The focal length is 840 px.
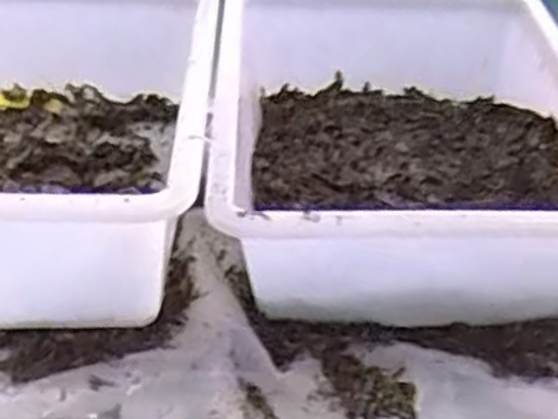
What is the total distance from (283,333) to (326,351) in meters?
0.03

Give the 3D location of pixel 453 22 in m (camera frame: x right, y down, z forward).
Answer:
(0.159, -0.170, 0.759)

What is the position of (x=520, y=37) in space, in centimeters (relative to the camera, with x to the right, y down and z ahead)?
(21.4, -15.2, 73.4)

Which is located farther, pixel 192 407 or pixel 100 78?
pixel 100 78

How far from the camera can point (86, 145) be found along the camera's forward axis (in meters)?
0.73

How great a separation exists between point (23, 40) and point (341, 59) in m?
0.29

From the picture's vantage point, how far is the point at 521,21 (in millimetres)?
740

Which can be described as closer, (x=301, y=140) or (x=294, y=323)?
(x=294, y=323)

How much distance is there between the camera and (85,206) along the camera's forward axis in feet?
1.53

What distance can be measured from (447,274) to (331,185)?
141mm

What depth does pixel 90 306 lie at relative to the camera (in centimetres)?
53.5

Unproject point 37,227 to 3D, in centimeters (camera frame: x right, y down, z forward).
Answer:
(-13.0, 1.0, 47.4)

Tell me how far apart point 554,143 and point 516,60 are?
0.12m

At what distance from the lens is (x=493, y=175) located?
0.64 metres

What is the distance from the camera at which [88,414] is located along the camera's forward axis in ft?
1.66

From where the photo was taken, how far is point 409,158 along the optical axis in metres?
0.67

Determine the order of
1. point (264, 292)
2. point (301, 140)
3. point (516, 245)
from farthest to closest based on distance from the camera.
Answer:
point (301, 140) > point (264, 292) > point (516, 245)

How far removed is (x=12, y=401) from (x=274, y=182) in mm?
240

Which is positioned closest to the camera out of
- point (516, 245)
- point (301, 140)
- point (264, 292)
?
point (516, 245)

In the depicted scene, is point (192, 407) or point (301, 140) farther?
point (301, 140)

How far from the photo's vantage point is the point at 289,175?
65.1cm

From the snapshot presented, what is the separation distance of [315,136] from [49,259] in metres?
0.27

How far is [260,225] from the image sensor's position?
49.1 cm
